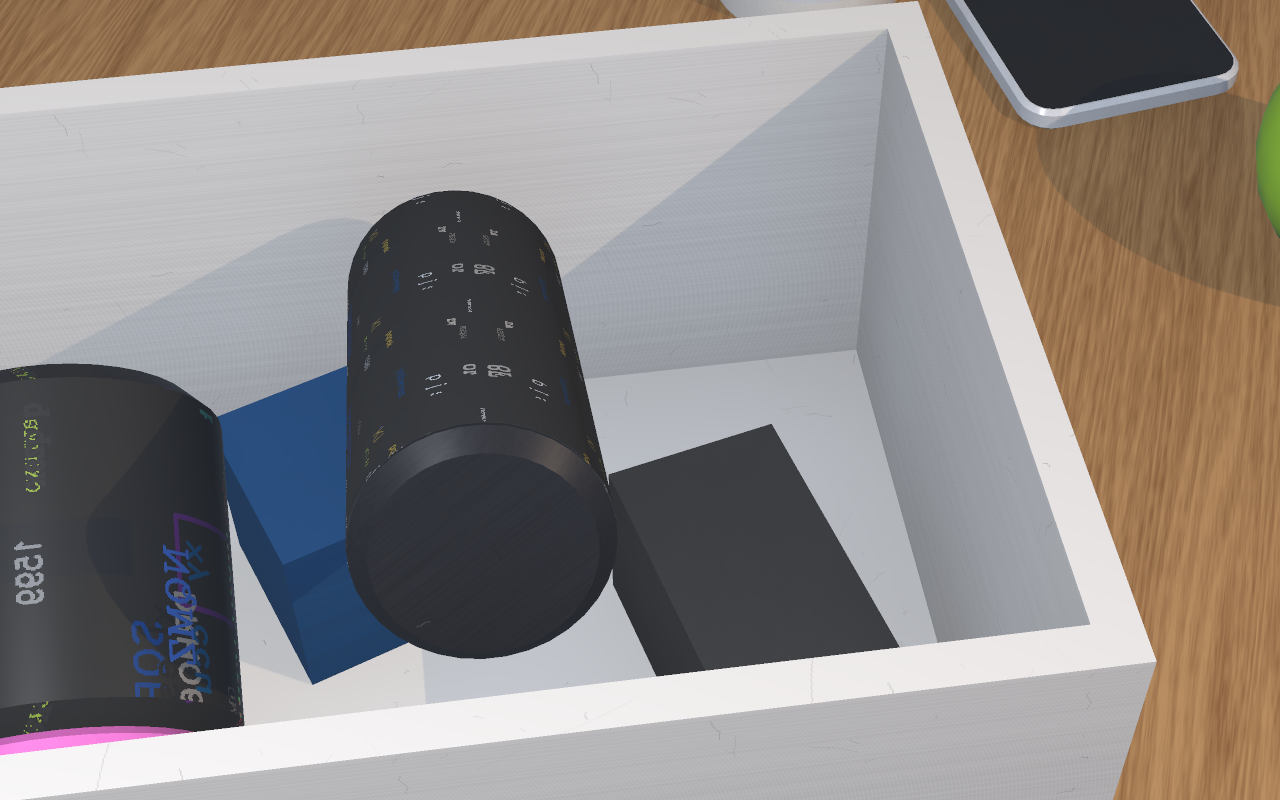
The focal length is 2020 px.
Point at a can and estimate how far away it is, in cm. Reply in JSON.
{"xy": [469, 434], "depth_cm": 38.2}
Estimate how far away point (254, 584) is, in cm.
53.5
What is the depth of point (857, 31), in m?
0.50
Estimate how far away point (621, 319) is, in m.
0.56
